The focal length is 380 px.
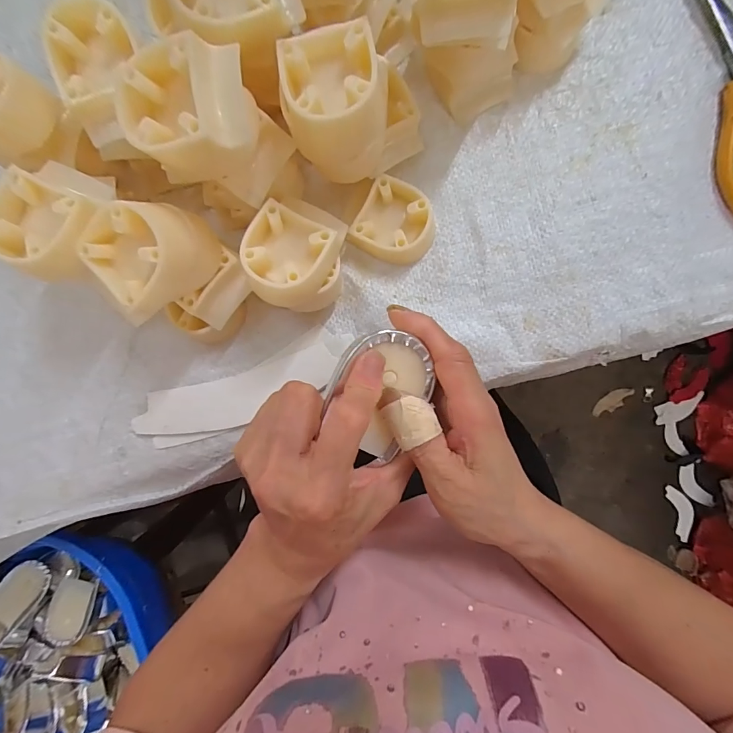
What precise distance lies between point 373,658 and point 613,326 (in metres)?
0.249

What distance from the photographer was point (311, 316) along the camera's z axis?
0.271m

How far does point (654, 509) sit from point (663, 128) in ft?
3.282

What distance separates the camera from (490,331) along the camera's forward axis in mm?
263

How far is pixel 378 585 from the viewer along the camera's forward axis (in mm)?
232

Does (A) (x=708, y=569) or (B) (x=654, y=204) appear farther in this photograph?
(A) (x=708, y=569)

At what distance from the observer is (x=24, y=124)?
0.207 m

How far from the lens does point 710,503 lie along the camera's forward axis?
92.7 cm

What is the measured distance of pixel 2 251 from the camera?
20.5cm

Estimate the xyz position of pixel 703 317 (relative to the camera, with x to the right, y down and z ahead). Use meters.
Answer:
(0.226, -0.033, 0.257)

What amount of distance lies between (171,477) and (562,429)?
92.5 centimetres

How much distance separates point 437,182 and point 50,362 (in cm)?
30.7

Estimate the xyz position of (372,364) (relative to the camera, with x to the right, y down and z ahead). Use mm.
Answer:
(3, -1, 186)

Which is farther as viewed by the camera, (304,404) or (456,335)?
(456,335)

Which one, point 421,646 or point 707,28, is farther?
point 707,28

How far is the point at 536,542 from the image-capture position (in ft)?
0.643

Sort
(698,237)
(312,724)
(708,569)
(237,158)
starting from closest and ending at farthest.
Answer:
(312,724) → (237,158) → (698,237) → (708,569)

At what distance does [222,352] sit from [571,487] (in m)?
0.978

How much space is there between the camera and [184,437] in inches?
10.71

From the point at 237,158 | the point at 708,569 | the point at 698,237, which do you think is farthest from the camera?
the point at 708,569

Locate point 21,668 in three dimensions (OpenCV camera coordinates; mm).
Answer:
(-391, 342, 434)

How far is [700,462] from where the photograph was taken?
3.050 ft

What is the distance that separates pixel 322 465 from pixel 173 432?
6.16 inches
